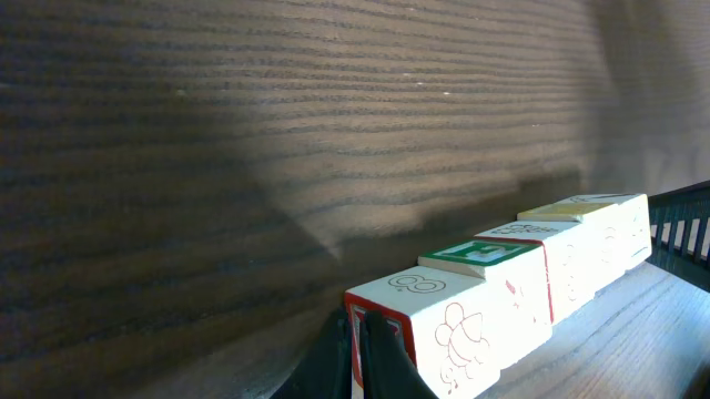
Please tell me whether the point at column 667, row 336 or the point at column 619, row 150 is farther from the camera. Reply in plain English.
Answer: I'd go with the point at column 667, row 336.
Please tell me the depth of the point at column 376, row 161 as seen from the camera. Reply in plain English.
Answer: It's 4.6 inches away.
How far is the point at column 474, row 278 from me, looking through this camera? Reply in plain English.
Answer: 4.0 inches from the camera.
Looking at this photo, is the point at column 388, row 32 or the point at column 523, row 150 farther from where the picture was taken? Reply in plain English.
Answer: I think the point at column 523, row 150.
